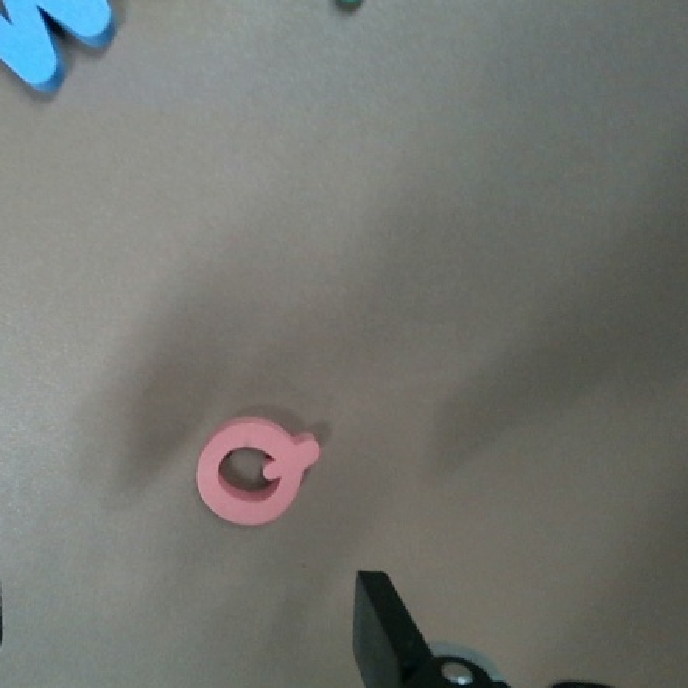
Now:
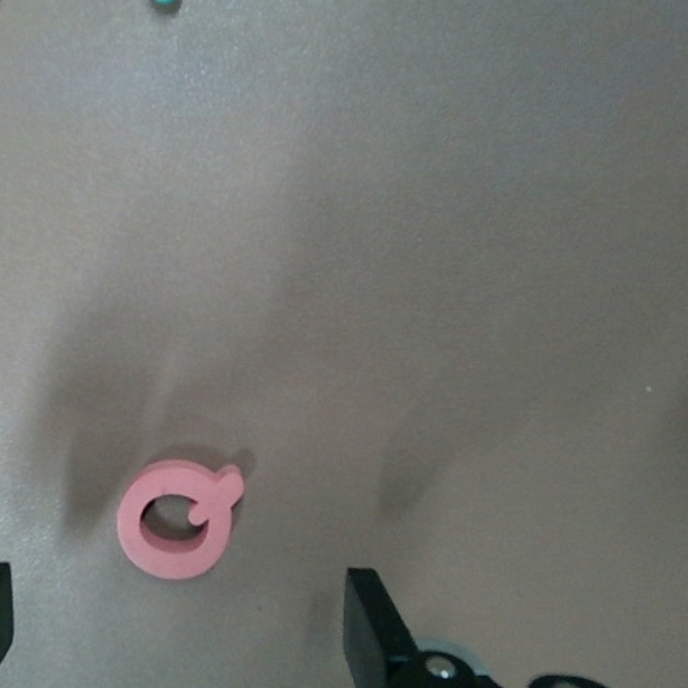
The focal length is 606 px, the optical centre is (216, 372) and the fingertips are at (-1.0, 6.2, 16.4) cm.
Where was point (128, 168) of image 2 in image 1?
[276, 146]
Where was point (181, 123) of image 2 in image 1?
[334, 113]
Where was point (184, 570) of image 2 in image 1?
[251, 517]
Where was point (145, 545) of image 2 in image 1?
[219, 489]
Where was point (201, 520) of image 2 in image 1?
[274, 476]
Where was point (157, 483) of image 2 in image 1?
[241, 435]
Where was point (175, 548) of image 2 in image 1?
[246, 497]
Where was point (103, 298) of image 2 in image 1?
[221, 258]
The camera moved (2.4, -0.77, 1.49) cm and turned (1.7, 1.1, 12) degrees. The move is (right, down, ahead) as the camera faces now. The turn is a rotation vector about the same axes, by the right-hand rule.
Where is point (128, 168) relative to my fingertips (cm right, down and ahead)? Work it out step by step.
Match in image 1: (276, 146)
Lens distortion: small
Without the rotation = (276, 146) rotated by (-1.7, -1.1, -12) degrees = (218, 160)
Parallax in x = 218 − 128 = 90 px
Pixels from centre = 218 − 216 = 2 px
Depth = (focal length × move right − pixels from centre × move ahead) ÷ parallax = (606 × 2.4 − 2 × 1.49) ÷ 90 = (1454.4 − 2.98) ÷ 90 = 1451.42 ÷ 90 = 16.1 cm
Right of the camera = (x − centre x) × depth ÷ focal length = (128 − 216) × 16.1 ÷ 606 = -2.3 cm
Down from the camera = (y − centre y) × depth ÷ focal length = (168 − 372) × 16.1 ÷ 606 = -5.4 cm
From the fingertips = (right, down, depth) − fingertips = (-2.3, -5.4, 16.1) − (-1.0, 6.2, 16.4) = (-1.3, -11.6, -0.3) cm
Between the fingers? no
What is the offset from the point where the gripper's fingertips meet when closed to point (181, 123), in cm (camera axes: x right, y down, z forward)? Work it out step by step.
Match in image 1: (334, 113)
Lens distortion: small
Without the rotation = (334, 113) rotated by (-1.7, -1.1, -12) degrees = (267, 117)
Parallax in x = 267 − 181 = 86 px
Pixels from centre = 267 − 216 = 51 px
Depth = (focal length × move right − pixels from centre × move ahead) ÷ parallax = (606 × 2.4 − 51 × 1.49) ÷ 86 = (1454.4 − 75.99) ÷ 86 = 1378.41 ÷ 86 = 16.0 cm
Right of the camera = (x − centre x) × depth ÷ focal length = (181 − 216) × 16.0 ÷ 606 = -0.9 cm
Down from the camera = (y − centre y) × depth ÷ focal length = (123 − 372) × 16.0 ÷ 606 = -6.6 cm
From the fingertips = (right, down, depth) − fingertips = (-0.9, -6.6, 16.0) − (-1.0, 6.2, 16.4) = (0.1, -12.8, -0.4) cm
Between the fingers? no
